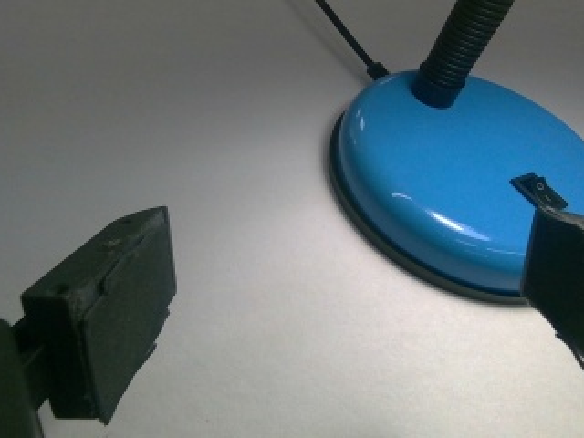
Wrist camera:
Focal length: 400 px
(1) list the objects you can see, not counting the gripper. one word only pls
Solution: lamp
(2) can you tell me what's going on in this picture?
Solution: a gripper's two dark jaws are open over a pale, plain surface. near the upper right is a shiny blue rounded base with a black ribbed neck, a black switch and a cord, which looks like the bottom of a desk lamp.
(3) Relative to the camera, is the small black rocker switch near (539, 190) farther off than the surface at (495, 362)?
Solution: Yes.
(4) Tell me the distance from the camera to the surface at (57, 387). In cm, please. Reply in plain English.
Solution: The camera is separated from the surface at (57, 387) by 6.3cm.
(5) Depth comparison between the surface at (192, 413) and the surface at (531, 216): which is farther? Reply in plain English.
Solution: Measured from the camera, the farther of the surface at (192, 413) and the surface at (531, 216) is the surface at (531, 216).
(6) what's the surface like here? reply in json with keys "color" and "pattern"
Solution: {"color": "light grey", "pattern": "plain"}
